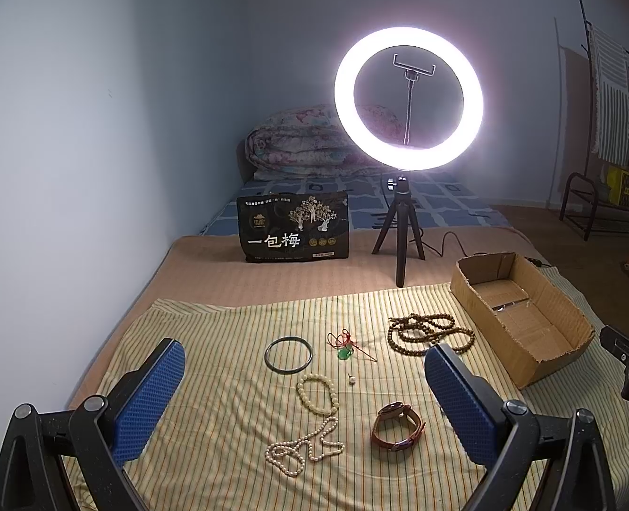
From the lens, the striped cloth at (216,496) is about 22.0 centimeters away.
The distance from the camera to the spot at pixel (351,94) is 43.9 centimeters.
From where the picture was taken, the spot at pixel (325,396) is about 34.2 centimeters away.
